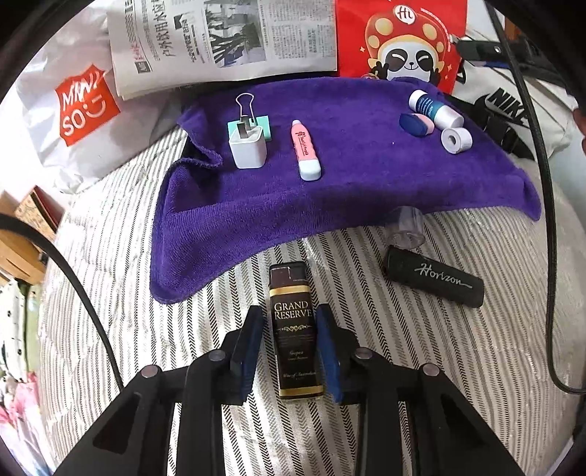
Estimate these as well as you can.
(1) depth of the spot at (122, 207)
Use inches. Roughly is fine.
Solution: 7
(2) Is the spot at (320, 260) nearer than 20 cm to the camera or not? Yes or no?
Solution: yes
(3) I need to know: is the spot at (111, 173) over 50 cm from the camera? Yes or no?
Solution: no
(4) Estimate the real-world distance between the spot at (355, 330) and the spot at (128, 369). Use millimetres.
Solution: 156
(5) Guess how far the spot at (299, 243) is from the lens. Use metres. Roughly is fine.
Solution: 0.15
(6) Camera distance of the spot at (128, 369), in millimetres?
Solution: 105
